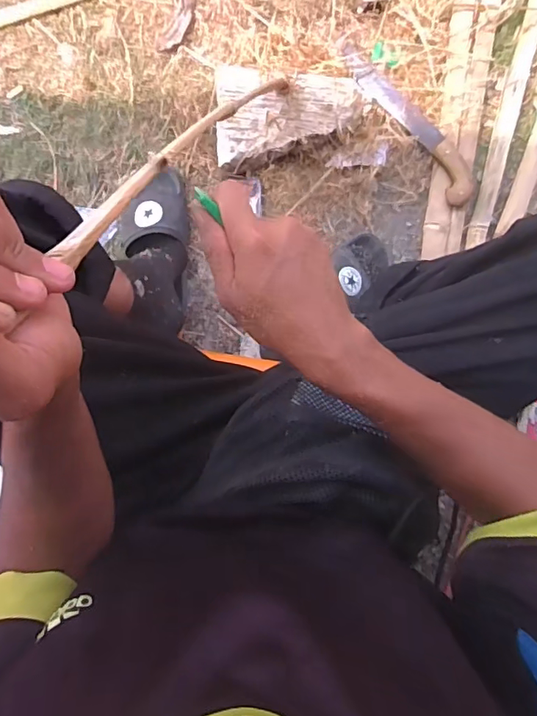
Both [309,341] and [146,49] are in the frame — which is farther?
[146,49]

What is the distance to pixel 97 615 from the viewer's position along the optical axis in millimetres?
294

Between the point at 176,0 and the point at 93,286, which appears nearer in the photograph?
the point at 93,286

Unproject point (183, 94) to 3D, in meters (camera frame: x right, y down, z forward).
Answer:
(-0.130, -0.405, 0.750)

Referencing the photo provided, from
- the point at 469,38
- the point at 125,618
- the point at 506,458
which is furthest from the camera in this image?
the point at 469,38

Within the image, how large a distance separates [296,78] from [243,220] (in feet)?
1.65

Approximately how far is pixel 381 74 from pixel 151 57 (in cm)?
35.4

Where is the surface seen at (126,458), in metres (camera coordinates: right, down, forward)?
(-0.122, 0.087, 0.419)

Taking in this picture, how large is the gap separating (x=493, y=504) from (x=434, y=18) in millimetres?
735

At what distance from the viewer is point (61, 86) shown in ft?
2.52

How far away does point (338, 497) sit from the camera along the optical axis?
1.231 ft

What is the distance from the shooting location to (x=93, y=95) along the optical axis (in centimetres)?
76.0

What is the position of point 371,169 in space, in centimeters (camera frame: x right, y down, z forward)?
(15.9, -29.0, 75.2)

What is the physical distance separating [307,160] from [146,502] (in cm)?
56.1

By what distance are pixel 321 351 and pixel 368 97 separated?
0.59 m

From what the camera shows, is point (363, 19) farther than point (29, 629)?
Yes

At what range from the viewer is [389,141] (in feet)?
2.45

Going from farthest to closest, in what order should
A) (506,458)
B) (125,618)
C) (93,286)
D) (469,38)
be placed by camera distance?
(469,38) → (93,286) → (506,458) → (125,618)

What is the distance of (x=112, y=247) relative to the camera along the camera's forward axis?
79.8 centimetres

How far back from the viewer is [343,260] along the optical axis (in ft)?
2.41

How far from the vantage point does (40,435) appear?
242 millimetres

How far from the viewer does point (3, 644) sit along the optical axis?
0.29 m

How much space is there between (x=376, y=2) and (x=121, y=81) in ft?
1.35
